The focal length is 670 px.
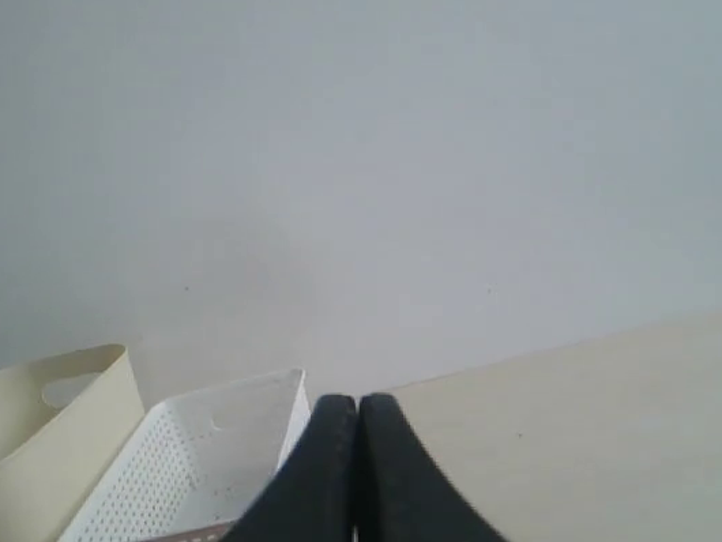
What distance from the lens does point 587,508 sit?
469mm

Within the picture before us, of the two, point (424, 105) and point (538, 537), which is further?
point (424, 105)

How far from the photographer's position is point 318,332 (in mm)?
702

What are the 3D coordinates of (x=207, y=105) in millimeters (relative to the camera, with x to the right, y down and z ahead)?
(-144, -156, 629)

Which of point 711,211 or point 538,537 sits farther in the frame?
point 711,211

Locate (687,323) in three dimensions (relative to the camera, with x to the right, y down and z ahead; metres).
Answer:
(0.328, 0.053, 0.687)

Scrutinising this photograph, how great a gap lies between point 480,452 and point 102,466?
0.31 m

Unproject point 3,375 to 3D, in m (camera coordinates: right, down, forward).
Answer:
(-0.351, 0.102, 0.662)

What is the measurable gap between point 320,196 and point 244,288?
0.409ft

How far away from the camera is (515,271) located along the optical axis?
2.222 feet

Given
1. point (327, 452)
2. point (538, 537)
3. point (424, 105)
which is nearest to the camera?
point (327, 452)

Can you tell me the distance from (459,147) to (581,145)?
113mm

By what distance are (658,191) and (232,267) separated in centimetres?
42.3

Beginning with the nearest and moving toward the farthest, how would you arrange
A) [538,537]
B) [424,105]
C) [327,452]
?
1. [327,452]
2. [538,537]
3. [424,105]

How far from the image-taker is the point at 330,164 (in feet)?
2.12

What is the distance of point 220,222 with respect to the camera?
0.67 meters

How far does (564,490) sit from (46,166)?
543 mm

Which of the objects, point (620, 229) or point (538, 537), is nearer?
point (538, 537)

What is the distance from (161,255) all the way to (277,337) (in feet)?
0.47

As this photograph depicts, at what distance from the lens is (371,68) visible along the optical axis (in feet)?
2.02

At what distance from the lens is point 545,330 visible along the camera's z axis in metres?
0.70

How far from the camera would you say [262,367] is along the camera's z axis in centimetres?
71.4

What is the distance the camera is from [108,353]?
0.65 m
